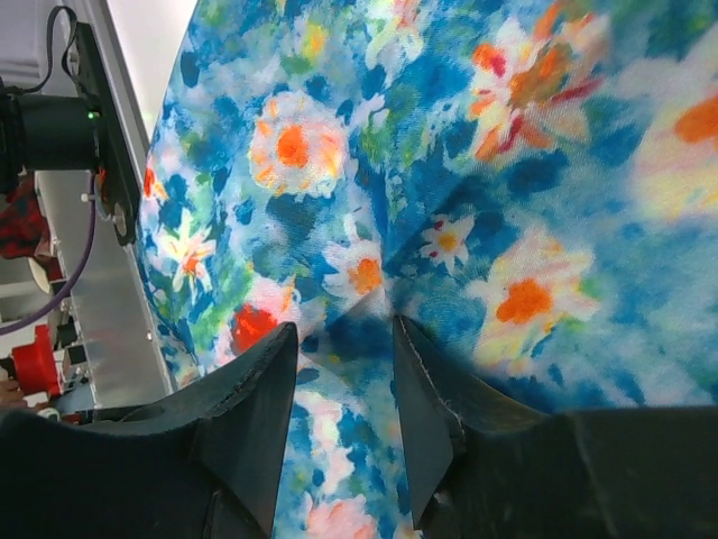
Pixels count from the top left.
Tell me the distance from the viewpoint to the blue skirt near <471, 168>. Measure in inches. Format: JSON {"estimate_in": 4.0}
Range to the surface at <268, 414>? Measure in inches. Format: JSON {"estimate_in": 3.9}
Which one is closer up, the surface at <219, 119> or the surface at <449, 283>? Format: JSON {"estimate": "surface at <449, 283>"}
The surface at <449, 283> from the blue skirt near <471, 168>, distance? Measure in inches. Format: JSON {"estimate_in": 1.2}
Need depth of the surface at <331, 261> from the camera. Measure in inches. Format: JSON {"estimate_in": 5.8}
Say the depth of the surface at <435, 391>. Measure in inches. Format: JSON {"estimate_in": 3.4}
